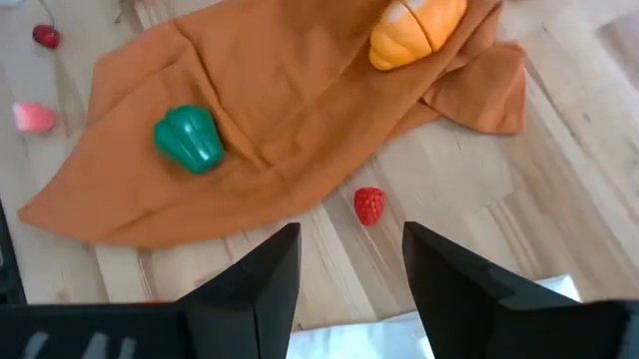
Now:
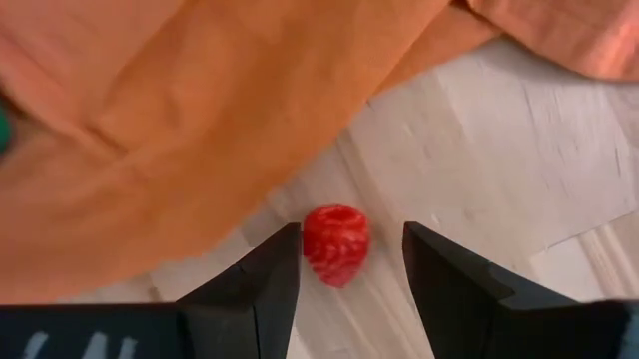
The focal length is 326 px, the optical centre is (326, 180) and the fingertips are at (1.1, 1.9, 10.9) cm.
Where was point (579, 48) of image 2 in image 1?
[476, 117]
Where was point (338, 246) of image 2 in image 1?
[369, 205]
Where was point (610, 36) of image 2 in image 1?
[490, 111]
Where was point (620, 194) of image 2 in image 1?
[505, 185]
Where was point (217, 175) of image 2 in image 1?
[316, 173]
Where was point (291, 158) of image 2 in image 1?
[350, 165]
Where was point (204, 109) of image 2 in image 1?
[311, 146]
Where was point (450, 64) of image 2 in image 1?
[421, 127]
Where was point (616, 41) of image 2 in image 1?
[493, 113]
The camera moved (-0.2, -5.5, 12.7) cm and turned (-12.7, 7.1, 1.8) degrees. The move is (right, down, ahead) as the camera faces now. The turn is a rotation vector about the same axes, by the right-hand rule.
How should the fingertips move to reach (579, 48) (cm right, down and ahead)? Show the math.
Same point in image 1: (476, 117)
Lens distortion: small
Corrected for the turn = (476, 117) rotated by (12.7, -7.1, -1.8) degrees = (435, 38)
Disparity in x = 435 - 579 = -144 px
Pixels from centre = 435 - 326 = 109 px
Depth = (focal length × move right - pixels from centre × move ahead) / disparity = (326 × (-0.2) - 109 × 12.7) / (-144) = (-65.2 - 1384.3) / (-144) = -1449.5 / (-144) = 10.1 cm
Right of the camera ≈ 8.0 cm
Down from the camera ≈ -4.1 cm
From the fingertips = (right, down, depth) - fingertips = (8.0, -4.1, 10.1) - (1.1, 1.9, 10.9) = (6.9, -6.0, -0.8) cm
Between the fingers? no
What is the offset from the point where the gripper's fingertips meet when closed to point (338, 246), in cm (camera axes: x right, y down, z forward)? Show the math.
Same point in image 1: (369, 205)
Lens distortion: small
Corrected for the turn = (369, 205) rotated by (12.7, -7.1, -1.8) degrees = (328, 132)
Disparity in y = 132 - 246 = -114 px
Pixels from centre = 132 - 180 = -48 px
Depth = (focal length × move down - pixels from centre × move ahead) / disparity = (326 × (-5.5) - (-48) × 12.7) / (-114) = (-1793 - (-609.6)) / (-114) = -1183.4 / (-114) = 10.4 cm
Right of the camera = (x - centre x) × depth / focal length = (338 - 326) × 10.4 / 326 = 0.4 cm
Down from the camera = (y - centre y) × depth / focal length = (246 - 180) × 10.4 / 326 = 2.1 cm
From the fingertips = (right, down, depth) - fingertips = (0.4, 2.1, 10.4) - (1.1, 1.9, 10.9) = (-0.7, 0.2, -0.5) cm
Between the fingers? yes
